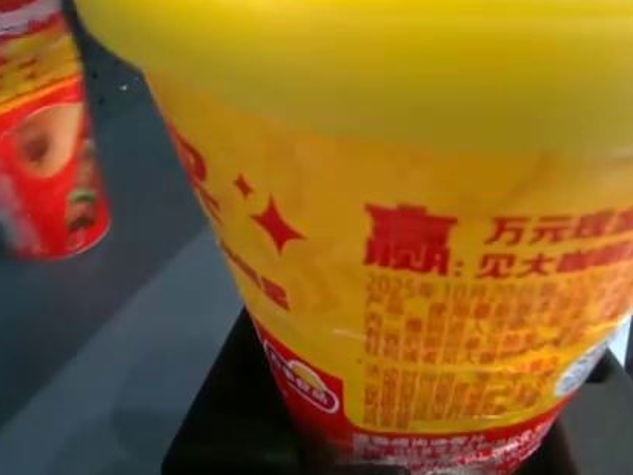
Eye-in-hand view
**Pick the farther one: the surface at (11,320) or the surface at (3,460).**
The surface at (11,320)

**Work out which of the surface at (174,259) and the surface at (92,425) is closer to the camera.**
The surface at (92,425)

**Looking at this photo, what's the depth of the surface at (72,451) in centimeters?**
~25.1 centimeters

